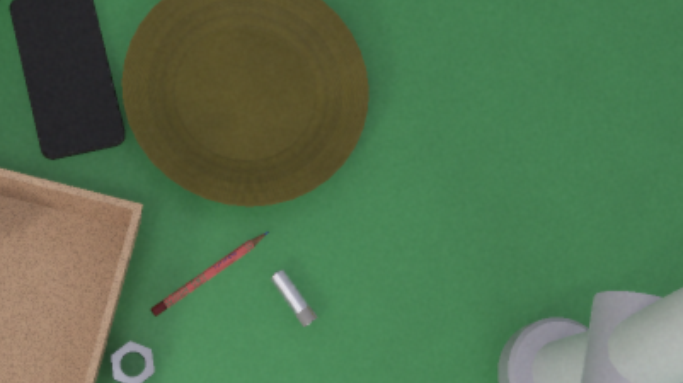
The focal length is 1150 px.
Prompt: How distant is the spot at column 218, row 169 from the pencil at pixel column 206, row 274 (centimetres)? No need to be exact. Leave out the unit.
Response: 9

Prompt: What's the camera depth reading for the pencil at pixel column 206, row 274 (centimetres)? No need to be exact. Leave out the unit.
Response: 96

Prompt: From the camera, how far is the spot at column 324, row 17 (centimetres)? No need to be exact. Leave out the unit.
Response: 103

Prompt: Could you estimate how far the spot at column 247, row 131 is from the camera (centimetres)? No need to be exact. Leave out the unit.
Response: 100

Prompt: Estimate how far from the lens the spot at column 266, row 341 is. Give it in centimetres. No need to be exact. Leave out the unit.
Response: 97

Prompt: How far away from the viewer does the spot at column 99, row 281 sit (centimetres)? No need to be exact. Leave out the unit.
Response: 95

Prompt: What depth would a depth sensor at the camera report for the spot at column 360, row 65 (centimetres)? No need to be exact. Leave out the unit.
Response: 102

